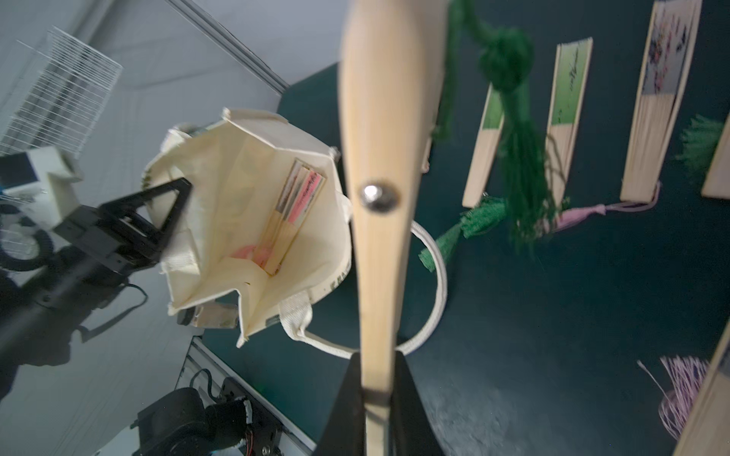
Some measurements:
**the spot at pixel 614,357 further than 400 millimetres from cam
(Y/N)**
N.

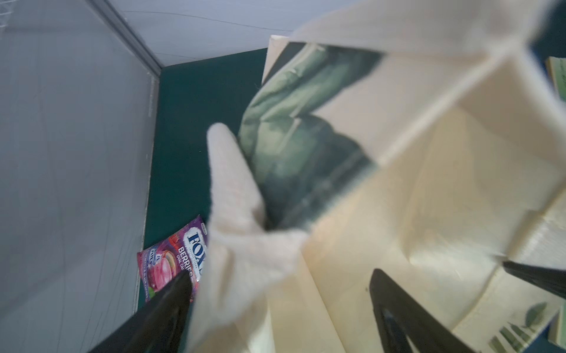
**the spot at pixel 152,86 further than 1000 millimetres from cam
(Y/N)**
N.

